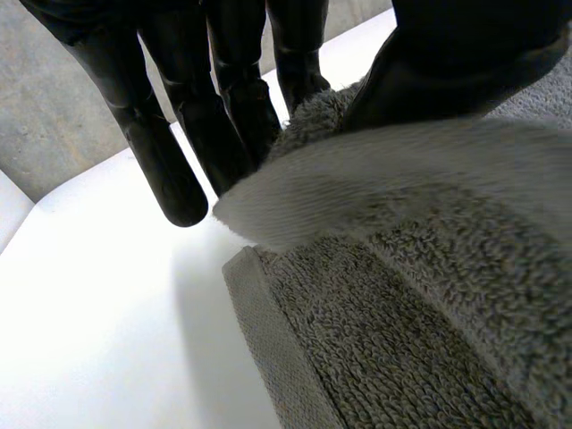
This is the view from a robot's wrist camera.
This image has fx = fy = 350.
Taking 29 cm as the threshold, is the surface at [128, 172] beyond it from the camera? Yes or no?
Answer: Yes
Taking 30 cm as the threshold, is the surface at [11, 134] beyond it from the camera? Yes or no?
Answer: Yes
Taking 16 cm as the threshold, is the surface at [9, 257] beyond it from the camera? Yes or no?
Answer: Yes
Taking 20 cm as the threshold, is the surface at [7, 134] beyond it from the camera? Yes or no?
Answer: Yes
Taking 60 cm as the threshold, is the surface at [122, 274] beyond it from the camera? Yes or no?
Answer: No
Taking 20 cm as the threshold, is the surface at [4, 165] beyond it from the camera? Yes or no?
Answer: Yes
